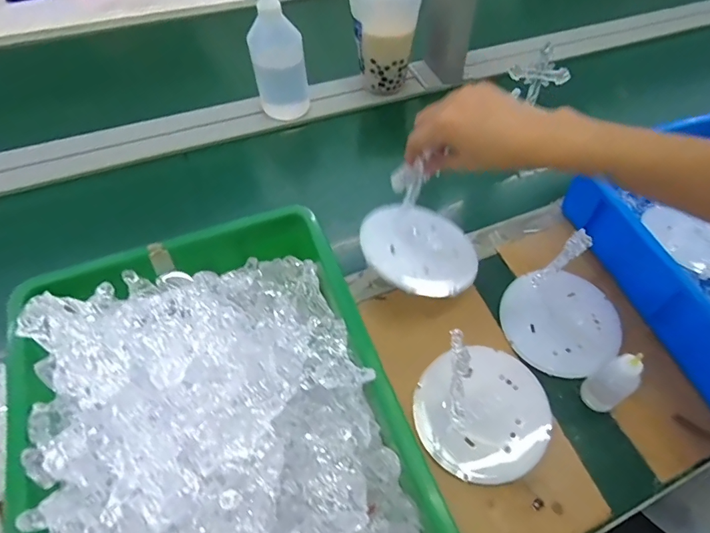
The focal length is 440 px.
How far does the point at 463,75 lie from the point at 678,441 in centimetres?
63.2

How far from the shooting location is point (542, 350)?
0.45 meters

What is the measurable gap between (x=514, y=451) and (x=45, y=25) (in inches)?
43.33

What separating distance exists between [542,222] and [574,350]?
19.1 cm

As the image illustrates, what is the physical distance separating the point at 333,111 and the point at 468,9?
0.26 metres

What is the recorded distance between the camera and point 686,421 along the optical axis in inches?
15.93

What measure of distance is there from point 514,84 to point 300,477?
23.78 inches

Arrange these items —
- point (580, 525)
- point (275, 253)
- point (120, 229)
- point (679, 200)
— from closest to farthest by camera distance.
point (679, 200), point (580, 525), point (275, 253), point (120, 229)

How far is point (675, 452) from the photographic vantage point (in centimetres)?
39.0

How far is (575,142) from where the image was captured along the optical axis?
31.6cm

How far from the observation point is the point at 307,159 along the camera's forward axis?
0.81m

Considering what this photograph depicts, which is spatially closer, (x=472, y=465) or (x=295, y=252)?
(x=472, y=465)

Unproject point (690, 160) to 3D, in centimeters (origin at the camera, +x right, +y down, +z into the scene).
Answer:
(23.7, -7.4, 29.1)

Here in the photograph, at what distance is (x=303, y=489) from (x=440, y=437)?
0.14 m

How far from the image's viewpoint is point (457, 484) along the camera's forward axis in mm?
384

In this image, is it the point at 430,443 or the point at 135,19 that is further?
the point at 135,19

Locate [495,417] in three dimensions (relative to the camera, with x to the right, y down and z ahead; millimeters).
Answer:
(138, 147, 415)

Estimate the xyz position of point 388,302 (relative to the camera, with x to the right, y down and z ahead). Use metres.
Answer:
(0.041, 0.042, 0.501)

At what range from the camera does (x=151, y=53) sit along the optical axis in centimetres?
95.6

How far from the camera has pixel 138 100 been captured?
3.292 ft

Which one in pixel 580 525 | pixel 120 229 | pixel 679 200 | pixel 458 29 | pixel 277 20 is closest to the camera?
pixel 679 200

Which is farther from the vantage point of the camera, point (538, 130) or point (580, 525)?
point (580, 525)

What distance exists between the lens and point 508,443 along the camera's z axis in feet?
1.31
